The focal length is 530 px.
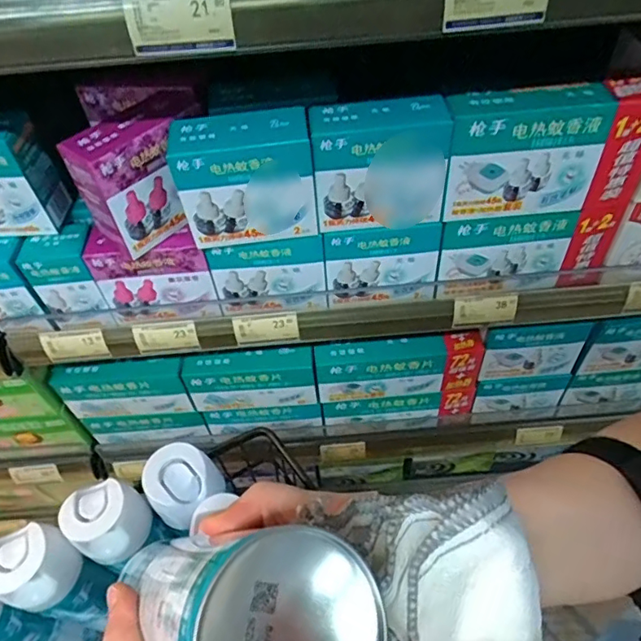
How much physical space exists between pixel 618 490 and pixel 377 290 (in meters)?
0.320

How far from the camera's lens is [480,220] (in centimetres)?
49.4

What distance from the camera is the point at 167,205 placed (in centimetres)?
47.2

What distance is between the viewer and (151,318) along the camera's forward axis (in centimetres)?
55.2

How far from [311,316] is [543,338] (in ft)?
0.981

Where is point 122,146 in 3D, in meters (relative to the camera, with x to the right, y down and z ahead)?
(-0.155, -0.136, 0.411)

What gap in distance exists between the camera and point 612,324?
2.075ft

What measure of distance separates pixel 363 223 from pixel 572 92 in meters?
0.202

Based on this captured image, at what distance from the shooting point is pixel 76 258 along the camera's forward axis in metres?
0.495

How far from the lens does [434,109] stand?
417 millimetres

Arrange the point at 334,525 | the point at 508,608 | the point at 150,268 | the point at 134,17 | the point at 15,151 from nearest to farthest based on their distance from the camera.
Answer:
the point at 508,608
the point at 334,525
the point at 134,17
the point at 15,151
the point at 150,268

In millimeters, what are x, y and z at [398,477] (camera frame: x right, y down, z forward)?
(138, 280, 935)

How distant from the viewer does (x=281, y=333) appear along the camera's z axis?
0.563m

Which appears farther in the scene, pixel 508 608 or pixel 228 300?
pixel 228 300

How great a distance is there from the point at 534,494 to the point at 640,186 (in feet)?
1.216

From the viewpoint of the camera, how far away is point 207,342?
569 millimetres

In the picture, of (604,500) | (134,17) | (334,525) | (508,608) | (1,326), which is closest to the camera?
(508,608)

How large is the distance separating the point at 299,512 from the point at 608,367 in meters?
0.632

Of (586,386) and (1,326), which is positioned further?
(586,386)

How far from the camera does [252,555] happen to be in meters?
0.174

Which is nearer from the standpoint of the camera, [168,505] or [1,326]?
[168,505]

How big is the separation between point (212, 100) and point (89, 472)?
59.8cm

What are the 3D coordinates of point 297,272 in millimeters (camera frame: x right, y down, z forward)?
(-23, -48, 520)
